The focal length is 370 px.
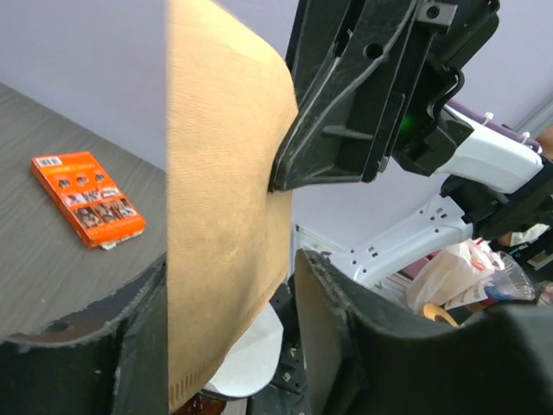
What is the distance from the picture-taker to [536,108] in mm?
700

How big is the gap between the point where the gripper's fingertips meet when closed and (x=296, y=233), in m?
0.71

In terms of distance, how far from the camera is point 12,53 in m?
0.66

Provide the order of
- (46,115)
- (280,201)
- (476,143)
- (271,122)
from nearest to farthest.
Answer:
1. (271,122)
2. (280,201)
3. (476,143)
4. (46,115)

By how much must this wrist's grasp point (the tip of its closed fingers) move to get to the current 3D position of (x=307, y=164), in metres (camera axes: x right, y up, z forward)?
(0.026, 0.037, 0.011)

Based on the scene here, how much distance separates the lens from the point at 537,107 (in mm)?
698

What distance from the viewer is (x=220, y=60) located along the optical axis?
0.11 metres

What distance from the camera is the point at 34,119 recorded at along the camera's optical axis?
0.65m

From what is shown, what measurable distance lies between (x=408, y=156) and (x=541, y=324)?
29.7 centimetres

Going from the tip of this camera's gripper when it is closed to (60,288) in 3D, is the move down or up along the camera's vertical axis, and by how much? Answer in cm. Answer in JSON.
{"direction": "down", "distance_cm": 8.5}

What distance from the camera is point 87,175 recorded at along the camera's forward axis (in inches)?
23.18

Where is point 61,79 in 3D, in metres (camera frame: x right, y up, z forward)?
(-0.413, 0.247, 0.687)

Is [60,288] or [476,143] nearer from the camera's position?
[476,143]

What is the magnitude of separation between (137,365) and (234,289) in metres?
0.06

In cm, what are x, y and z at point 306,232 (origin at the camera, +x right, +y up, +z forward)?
(6.8, -5.8, 87.9)

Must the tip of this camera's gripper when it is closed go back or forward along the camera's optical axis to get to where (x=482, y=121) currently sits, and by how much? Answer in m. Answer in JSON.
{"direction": "forward", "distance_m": 0.269}

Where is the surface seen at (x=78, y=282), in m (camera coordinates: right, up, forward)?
(-0.264, -0.099, 0.477)

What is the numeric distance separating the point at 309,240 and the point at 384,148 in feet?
2.19

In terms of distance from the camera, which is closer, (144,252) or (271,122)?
(271,122)

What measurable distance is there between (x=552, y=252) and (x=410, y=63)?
3.57m

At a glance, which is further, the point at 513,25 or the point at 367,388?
the point at 513,25

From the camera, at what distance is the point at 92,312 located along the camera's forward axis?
3.08 inches

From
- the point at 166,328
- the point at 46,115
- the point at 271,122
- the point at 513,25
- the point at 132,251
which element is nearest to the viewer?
the point at 166,328

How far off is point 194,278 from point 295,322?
492 millimetres

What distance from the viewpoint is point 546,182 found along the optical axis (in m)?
0.45

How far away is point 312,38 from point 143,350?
15.7 centimetres

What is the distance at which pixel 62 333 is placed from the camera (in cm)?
6.1
